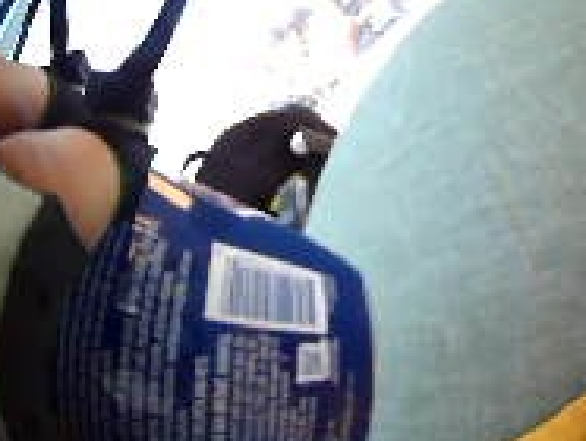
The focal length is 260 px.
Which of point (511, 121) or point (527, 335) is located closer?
point (527, 335)

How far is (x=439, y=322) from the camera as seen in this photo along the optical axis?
13.1 centimetres

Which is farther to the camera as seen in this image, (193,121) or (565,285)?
(193,121)

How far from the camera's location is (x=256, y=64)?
2205 millimetres

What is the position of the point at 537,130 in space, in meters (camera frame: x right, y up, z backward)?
(0.141, 0.051, -0.097)

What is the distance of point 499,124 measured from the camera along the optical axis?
0.124 m

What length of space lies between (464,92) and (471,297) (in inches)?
6.18

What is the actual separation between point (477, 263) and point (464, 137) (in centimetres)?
9.2

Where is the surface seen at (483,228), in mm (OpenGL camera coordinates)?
(109, -7, -122)

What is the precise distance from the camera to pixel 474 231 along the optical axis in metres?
0.127

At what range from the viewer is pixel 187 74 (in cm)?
216.7

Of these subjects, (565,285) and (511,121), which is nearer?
(565,285)

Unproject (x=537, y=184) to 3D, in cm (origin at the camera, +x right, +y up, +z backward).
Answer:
(13.1, 1.7, -9.5)

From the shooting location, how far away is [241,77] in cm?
228.0

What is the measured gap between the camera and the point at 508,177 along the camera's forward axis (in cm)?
11.3

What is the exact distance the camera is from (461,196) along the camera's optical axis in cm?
14.1

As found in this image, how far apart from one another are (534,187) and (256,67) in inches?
103.04

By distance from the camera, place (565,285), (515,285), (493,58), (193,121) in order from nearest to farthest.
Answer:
(565,285) < (515,285) < (493,58) < (193,121)

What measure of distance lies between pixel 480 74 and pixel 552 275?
0.163 m

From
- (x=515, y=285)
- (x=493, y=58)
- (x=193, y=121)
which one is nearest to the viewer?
(x=515, y=285)

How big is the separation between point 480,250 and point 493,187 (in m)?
0.040

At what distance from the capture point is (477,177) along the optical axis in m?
0.133

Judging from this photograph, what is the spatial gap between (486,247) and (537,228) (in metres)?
0.032
